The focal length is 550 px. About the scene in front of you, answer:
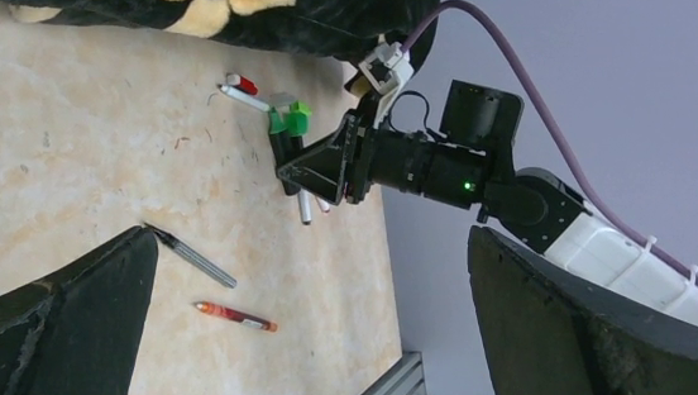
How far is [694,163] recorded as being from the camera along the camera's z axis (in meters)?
0.792

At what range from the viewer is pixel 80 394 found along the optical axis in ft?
0.324

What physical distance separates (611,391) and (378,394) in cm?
73.9

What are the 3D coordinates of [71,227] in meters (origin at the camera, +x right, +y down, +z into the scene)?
(-0.186, 0.020, 0.353)

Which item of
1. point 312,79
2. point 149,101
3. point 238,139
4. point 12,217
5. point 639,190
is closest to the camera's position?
point 12,217

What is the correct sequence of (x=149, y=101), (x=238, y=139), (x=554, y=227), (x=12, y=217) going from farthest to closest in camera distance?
(x=238, y=139) > (x=554, y=227) > (x=149, y=101) > (x=12, y=217)

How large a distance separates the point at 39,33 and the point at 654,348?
38.6 centimetres

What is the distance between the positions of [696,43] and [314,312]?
64.6cm

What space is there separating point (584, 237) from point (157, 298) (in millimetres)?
364

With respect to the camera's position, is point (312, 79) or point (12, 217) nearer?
point (12, 217)

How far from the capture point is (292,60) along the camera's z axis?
665 mm

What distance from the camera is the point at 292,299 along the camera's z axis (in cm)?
60.2

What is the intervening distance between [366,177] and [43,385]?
0.471 metres

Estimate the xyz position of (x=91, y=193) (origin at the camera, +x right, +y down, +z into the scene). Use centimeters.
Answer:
(-18.0, -0.3, 37.0)

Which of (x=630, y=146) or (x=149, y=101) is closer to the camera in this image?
(x=149, y=101)

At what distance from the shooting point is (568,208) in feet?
1.629

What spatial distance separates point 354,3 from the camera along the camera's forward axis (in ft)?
1.519

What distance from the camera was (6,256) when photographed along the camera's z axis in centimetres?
30.9

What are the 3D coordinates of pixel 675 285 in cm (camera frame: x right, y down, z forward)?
(27.3, 7.3, 48.0)

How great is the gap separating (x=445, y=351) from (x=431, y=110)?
403mm

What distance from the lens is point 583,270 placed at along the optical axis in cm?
49.7

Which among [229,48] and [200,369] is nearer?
[200,369]

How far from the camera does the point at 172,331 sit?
16.93 inches
